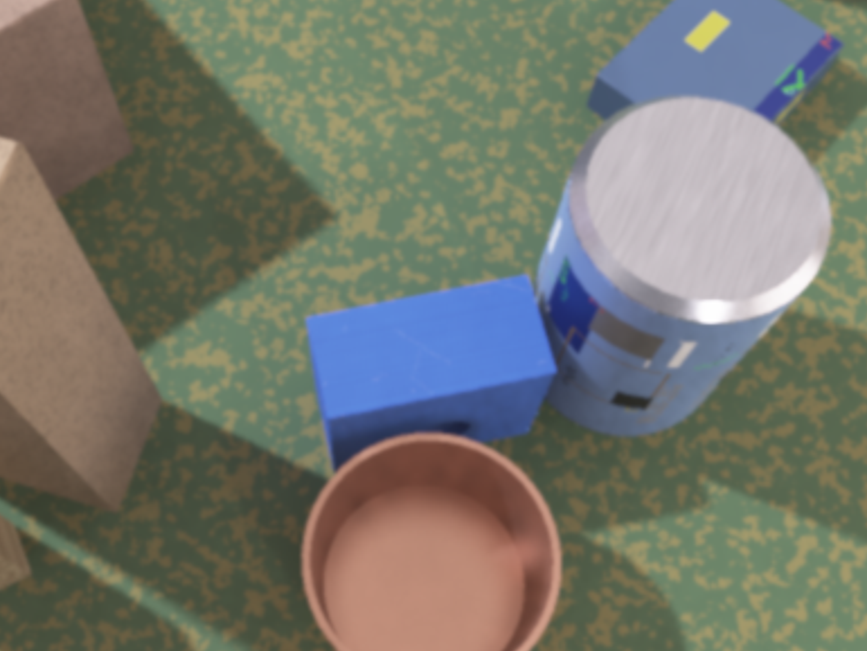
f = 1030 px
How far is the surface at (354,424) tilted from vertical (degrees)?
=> 1 deg
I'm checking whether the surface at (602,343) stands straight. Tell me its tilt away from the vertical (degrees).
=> 0 deg
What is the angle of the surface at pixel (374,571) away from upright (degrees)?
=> 90 deg
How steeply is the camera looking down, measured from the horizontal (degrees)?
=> 66 deg
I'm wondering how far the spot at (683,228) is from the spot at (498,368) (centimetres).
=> 7.1 cm
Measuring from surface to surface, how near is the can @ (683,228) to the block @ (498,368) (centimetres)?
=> 0.5 cm
